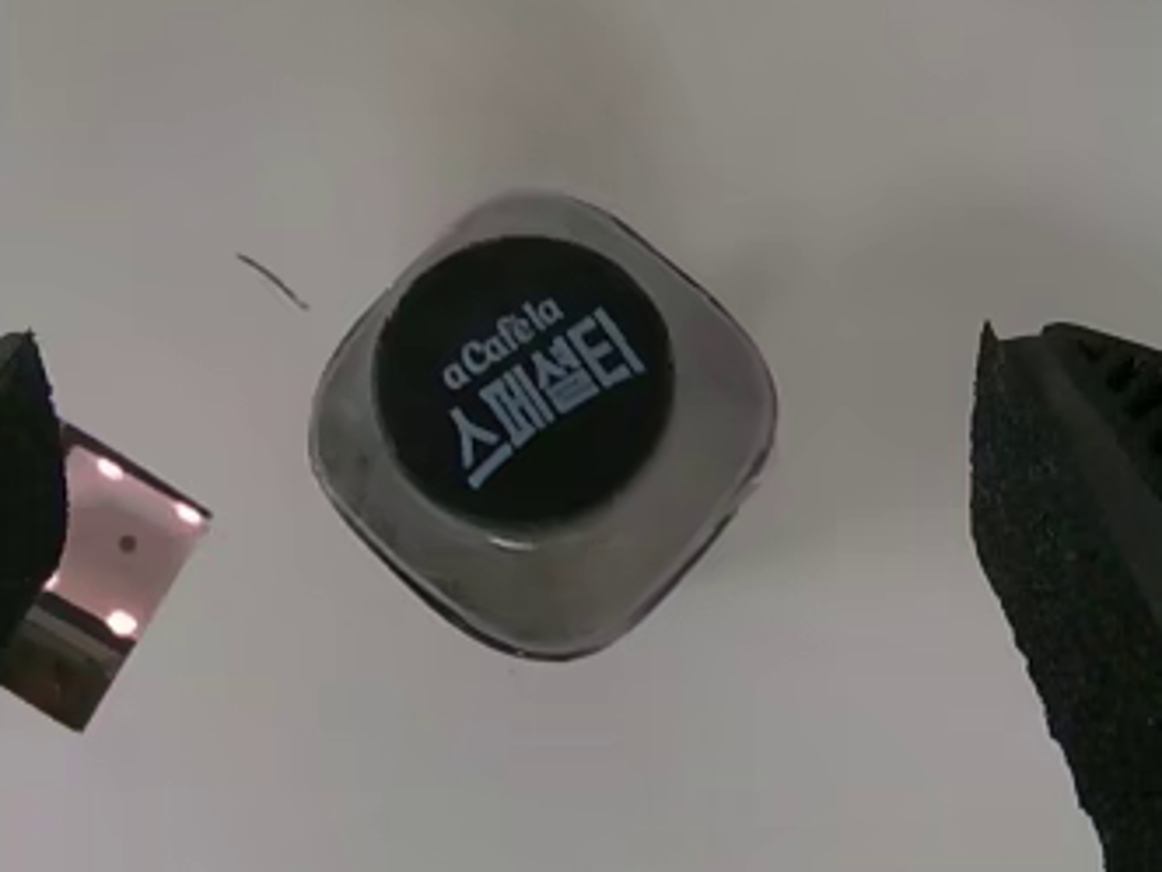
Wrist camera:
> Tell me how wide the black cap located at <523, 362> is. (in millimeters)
37 mm
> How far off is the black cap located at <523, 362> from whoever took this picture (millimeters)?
174 mm
